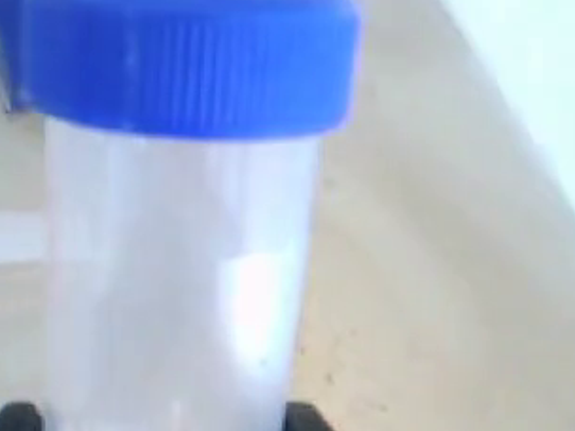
Give the pixel coordinates of a blue-capped tube.
(167, 324)
What's the camera's distance to pixel (505, 163)?
approx. 301 millimeters
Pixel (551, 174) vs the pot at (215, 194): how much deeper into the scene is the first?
pot not found
